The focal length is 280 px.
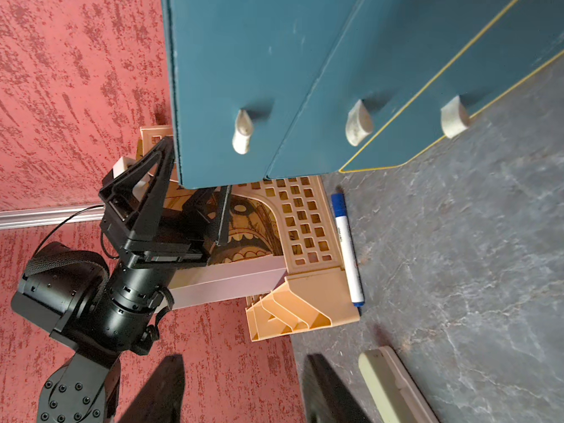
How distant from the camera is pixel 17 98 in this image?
34.5 centimetres

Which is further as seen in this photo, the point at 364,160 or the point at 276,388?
the point at 276,388

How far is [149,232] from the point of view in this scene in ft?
0.705

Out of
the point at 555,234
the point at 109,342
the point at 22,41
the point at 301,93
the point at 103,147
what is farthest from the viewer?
the point at 103,147

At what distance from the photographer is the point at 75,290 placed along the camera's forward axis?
0.820 feet

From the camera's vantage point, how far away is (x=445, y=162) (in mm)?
270

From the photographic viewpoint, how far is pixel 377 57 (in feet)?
0.493

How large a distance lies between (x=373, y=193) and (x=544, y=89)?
0.568 feet

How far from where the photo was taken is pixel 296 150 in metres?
0.219

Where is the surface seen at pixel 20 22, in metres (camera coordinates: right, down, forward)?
(-0.286, -0.194, 0.267)

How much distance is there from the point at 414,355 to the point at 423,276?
0.280ft

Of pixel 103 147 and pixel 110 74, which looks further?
pixel 103 147

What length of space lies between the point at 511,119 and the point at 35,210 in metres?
0.878

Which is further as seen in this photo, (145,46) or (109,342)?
(145,46)

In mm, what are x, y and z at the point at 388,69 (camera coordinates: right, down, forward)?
(55, -70, 161)

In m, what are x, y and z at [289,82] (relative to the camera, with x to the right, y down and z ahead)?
(0.003, -0.062, 0.147)

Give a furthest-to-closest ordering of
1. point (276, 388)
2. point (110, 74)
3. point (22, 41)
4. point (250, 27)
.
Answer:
point (276, 388) > point (110, 74) > point (22, 41) > point (250, 27)

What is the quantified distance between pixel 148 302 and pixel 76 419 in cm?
11.1

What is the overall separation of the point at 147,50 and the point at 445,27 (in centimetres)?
34.2

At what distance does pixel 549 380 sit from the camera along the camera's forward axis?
0.218 m

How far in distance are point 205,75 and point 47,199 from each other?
2.336 ft

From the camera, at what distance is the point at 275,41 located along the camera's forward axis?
12.3 cm

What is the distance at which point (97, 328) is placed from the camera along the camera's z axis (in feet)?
0.845
